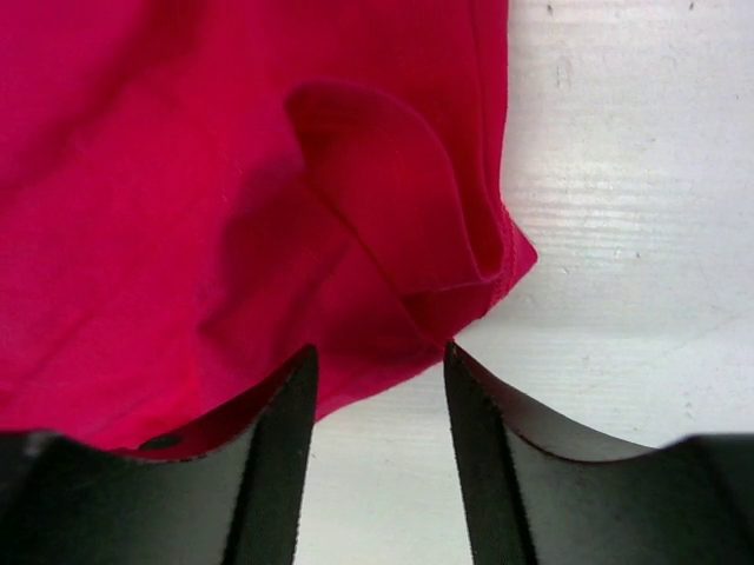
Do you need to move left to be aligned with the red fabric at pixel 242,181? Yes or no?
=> Yes
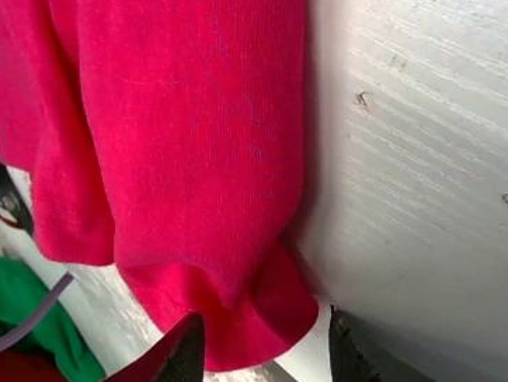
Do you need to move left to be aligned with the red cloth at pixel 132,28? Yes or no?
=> Yes
